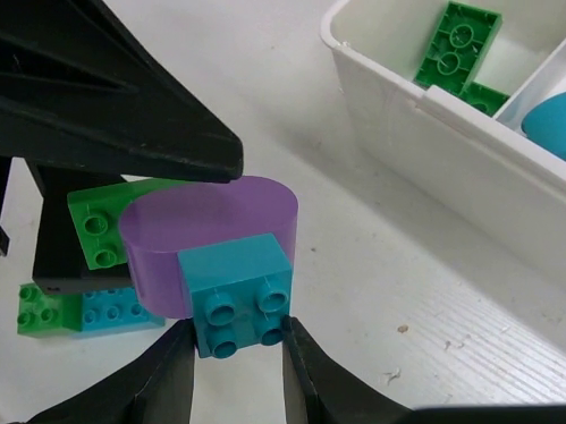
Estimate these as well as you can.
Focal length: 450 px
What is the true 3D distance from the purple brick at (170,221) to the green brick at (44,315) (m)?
In the real scene, the purple brick at (170,221) and the green brick at (44,315) are separated by 0.16 meters, point to point.

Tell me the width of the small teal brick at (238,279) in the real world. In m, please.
The span of the small teal brick at (238,279) from edge to edge is 0.03 meters.

